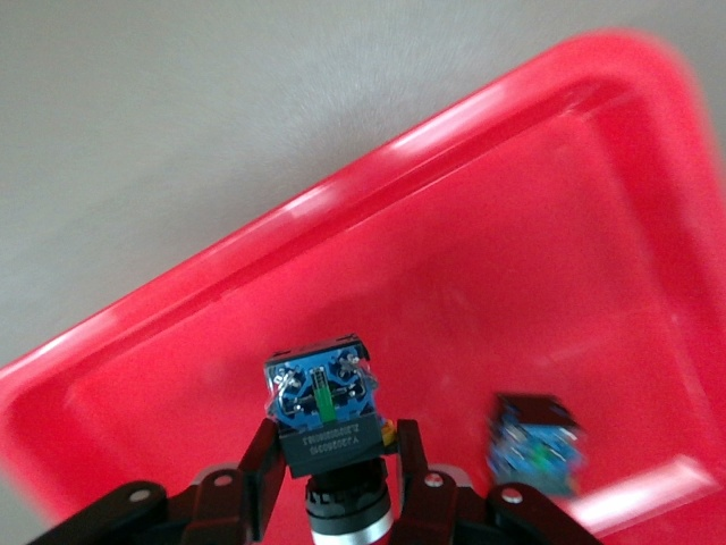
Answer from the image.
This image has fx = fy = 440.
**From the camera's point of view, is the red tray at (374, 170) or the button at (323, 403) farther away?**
Farther: the red tray

